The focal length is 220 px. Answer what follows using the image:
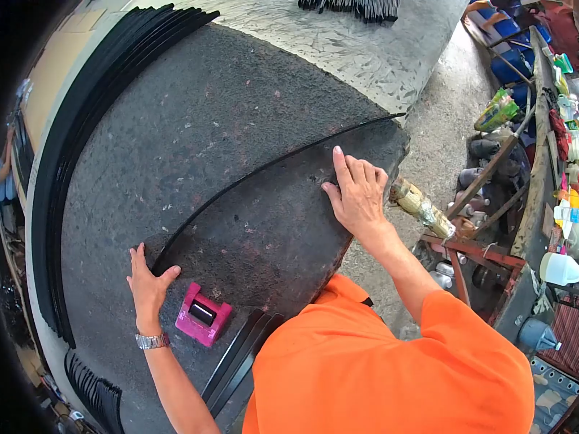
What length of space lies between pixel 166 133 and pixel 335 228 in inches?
15.87

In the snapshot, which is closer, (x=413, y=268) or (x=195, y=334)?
(x=413, y=268)

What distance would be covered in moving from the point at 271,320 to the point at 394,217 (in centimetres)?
108.8

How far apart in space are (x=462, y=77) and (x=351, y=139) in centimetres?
178.4

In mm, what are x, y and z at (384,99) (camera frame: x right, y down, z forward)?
(219, -294, 457)

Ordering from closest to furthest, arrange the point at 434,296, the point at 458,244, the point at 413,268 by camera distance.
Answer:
the point at 434,296 → the point at 413,268 → the point at 458,244

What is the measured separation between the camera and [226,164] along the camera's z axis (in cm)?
40.0

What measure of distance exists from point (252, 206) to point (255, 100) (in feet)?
0.68

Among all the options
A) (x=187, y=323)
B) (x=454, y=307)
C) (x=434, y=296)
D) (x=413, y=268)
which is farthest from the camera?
(x=187, y=323)

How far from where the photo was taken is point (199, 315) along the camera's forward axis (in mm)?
388

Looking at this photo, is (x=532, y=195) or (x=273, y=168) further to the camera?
(x=532, y=195)

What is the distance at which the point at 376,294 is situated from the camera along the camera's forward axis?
1.29 metres

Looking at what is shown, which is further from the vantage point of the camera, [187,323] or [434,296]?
[187,323]

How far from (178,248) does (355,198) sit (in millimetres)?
353

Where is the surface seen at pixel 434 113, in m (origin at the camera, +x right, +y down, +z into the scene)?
(0.976, -0.754, 1.194)

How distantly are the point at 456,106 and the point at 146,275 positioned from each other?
1.97 metres

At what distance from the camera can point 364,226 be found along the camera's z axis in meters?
0.36

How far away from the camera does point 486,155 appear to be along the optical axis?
1.08 m

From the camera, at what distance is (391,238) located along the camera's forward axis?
35.0cm

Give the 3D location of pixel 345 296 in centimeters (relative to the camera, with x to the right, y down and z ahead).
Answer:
(11.5, 17.0, 44.2)

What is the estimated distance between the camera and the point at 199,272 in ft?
1.36

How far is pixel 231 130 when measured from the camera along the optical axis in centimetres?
39.5

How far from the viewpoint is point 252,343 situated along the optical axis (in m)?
0.42
